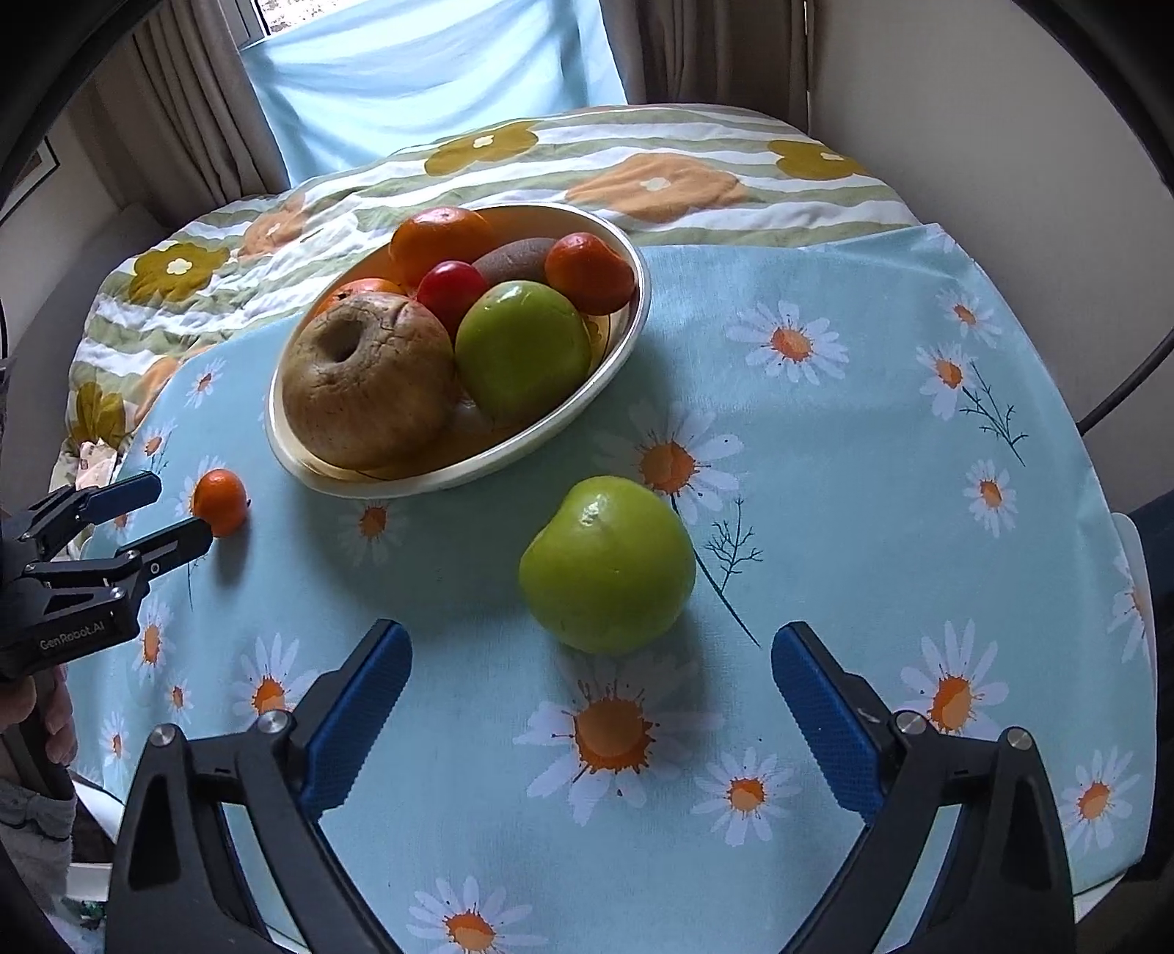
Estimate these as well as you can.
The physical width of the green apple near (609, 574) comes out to 4.4 centimeters.
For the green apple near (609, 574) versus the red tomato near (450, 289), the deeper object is the red tomato.
